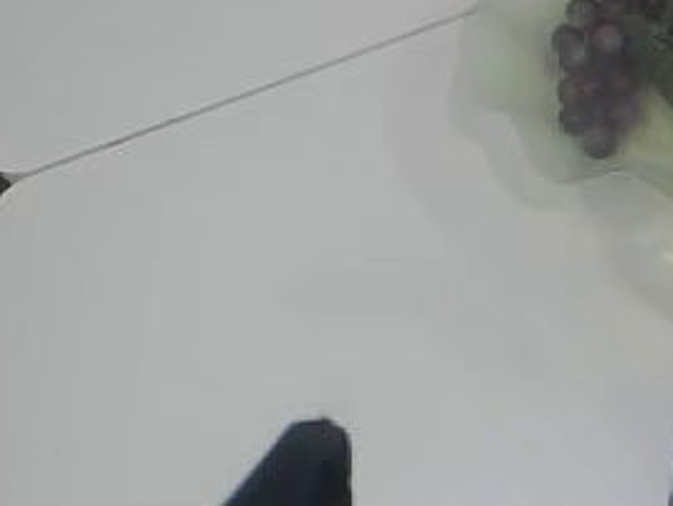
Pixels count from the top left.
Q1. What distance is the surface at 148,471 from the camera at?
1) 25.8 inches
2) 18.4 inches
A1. 1) 25.8 inches

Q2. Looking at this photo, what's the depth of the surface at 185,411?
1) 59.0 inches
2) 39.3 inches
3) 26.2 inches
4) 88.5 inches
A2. 3) 26.2 inches

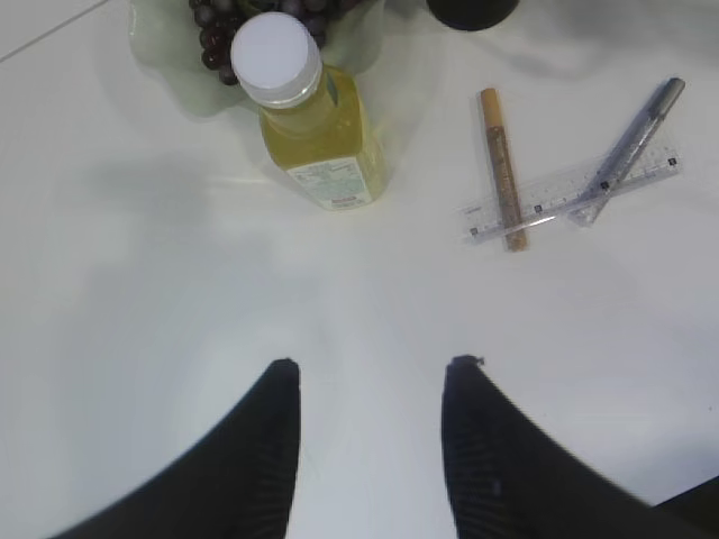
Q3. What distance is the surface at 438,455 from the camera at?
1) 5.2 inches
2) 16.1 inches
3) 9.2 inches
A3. 2) 16.1 inches

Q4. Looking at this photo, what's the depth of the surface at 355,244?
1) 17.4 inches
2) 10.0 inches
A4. 1) 17.4 inches

